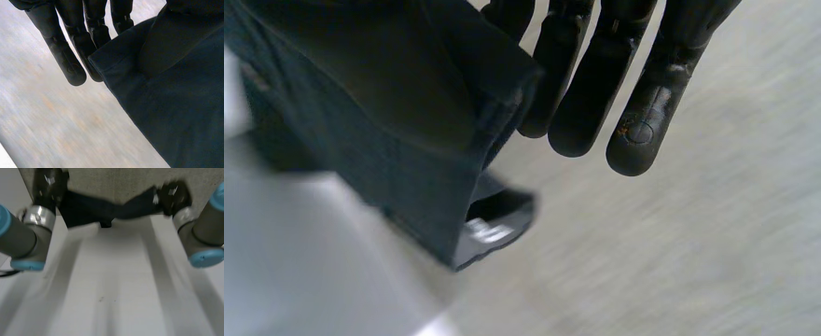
Q: How far is the spot at (68, 107) from where the picture was taken? Give it in inches. Leave out the unit.
A: 23.6
Q: How far is the spot at (34, 86) from where the picture was taken? Give it in inches. Leave out the unit.
A: 24.8
Q: How far is the spot at (27, 54) from where the picture was taken? Give it in inches. Leave out the unit.
A: 26.2
Q: How far is the spot at (138, 7) from where the picture was taken? Give it in inches. Leave out the unit.
A: 27.8
Q: How far is the spot at (28, 140) from where the picture was taken? Give it in inches. Leave out the unit.
A: 22.7
Q: How far is the spot at (32, 27) from where the picture was taken? Give it in inches. Leave out the unit.
A: 27.4
